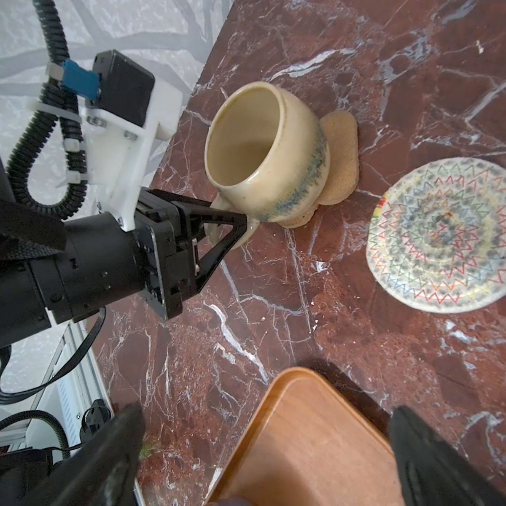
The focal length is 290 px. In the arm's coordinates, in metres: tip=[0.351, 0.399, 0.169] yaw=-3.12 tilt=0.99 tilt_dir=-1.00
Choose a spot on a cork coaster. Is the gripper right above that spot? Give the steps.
Cork coaster: pixel (343, 144)
Going straight down, the gripper lands at: (391, 383)
Error right in the image ~ -0.011 m
Error up in the image ~ 0.195 m
Image right, in the arm's axes = (cos(yaw), sin(yaw)) = (cos(-3.12), sin(-3.12)) = (-1.000, -0.022)
Image up, in the arm's axes = (-sin(yaw), cos(yaw)) = (0.022, -1.000)
Move = error right * image right + error up * image up = -0.011 * (-1.000, -0.022) + 0.195 * (0.022, -1.000) = (0.015, -0.195) m
Target = tip + move = (0.351, 0.399) + (0.015, -0.195) = (0.366, 0.204) m
Length of the move = sqrt(0.015**2 + (-0.195)**2) = 0.196 m
Lined up (within 0.02 m)? 0.196 >= 0.02, so no
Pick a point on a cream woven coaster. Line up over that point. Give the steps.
Cream woven coaster: pixel (453, 236)
Going straight down, the gripper lands at: (391, 383)
Error right in the image ~ 0.057 m
Error up in the image ~ 0.092 m
Image right, in the arm's axes = (cos(yaw), sin(yaw)) = (cos(-3.12), sin(-3.12)) = (-1.000, -0.022)
Image up, in the arm's axes = (-sin(yaw), cos(yaw)) = (0.022, -1.000)
Move = error right * image right + error up * image up = 0.057 * (-1.000, -0.022) + 0.092 * (0.022, -1.000) = (-0.055, -0.093) m
Target = tip + move = (0.351, 0.399) + (-0.055, -0.093) = (0.296, 0.306) m
Length of the move = sqrt((-0.055)**2 + (-0.093)**2) = 0.108 m
Lined up to begin with (within 0.02 m)? 0.108 >= 0.02, so no
